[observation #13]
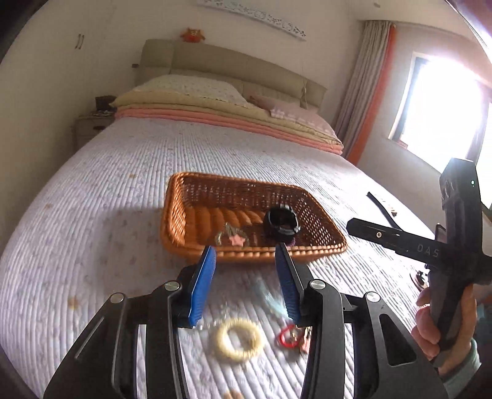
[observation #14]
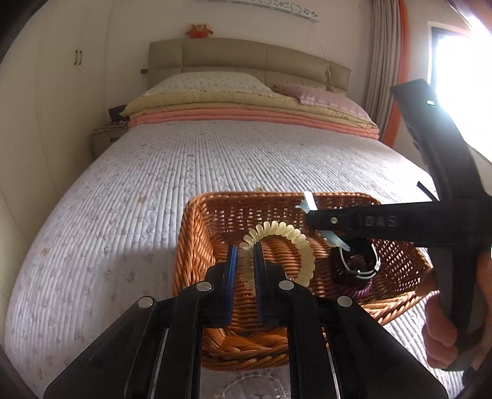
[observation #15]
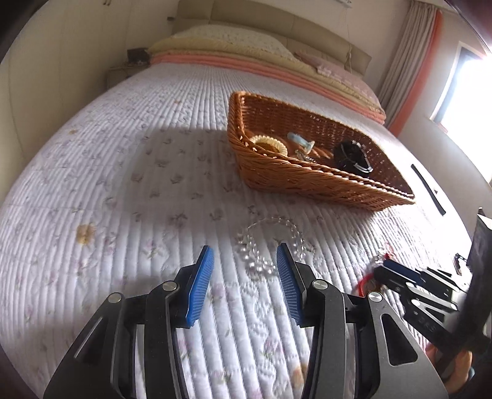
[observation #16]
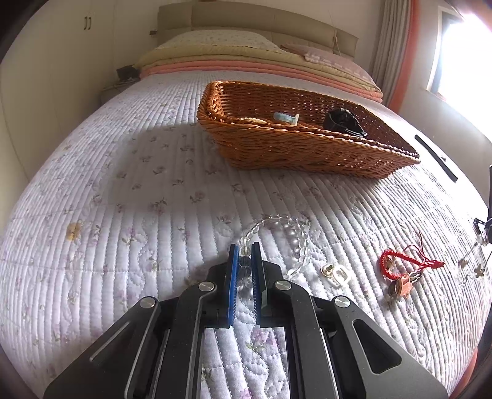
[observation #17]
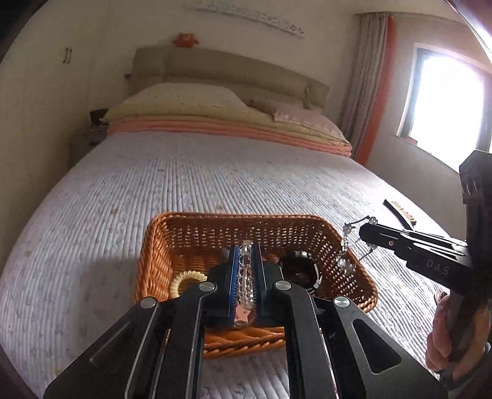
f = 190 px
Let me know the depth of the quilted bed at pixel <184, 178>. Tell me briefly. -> Around 0.481 m.
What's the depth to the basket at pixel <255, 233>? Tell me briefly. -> Depth: 0.287 m.
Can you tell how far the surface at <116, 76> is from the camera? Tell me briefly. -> Its depth is about 1.086 m.
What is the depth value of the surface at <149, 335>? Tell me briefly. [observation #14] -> Maybe 0.049 m.
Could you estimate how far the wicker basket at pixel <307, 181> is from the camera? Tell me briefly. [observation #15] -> The wicker basket at pixel <307, 181> sits about 0.174 m away.
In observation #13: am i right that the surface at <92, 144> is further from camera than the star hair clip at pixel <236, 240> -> yes
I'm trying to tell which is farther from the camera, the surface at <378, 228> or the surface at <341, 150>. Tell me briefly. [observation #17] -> The surface at <341, 150> is the more distant one.
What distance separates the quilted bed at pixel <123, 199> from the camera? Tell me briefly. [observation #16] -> That's 0.149 m.
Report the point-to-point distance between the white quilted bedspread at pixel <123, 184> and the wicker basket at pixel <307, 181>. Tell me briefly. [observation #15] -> Just about 0.185 m.
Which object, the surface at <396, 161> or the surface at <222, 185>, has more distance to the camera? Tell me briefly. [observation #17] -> The surface at <396, 161> is the more distant one.
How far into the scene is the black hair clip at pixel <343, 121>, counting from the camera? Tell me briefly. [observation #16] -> 0.226 m.
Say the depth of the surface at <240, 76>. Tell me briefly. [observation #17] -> That's 1.334 m.
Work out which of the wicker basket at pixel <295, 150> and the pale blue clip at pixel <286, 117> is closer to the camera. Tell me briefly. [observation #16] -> Going with the wicker basket.
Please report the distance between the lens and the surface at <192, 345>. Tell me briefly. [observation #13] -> About 0.155 m from the camera.
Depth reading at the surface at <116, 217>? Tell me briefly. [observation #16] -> Roughly 0.134 m from the viewpoint.
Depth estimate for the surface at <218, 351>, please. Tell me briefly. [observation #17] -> About 0.117 m from the camera.
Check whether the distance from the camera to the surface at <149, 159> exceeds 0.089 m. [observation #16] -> yes
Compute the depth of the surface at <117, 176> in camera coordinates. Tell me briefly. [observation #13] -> Somewhere near 0.360 m.
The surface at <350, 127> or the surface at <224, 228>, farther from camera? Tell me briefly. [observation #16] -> I think the surface at <350, 127>.
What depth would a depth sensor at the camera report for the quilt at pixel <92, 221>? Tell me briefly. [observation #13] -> Around 0.239 m.
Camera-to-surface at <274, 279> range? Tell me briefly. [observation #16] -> The surface at <274, 279> sits about 0.085 m away.
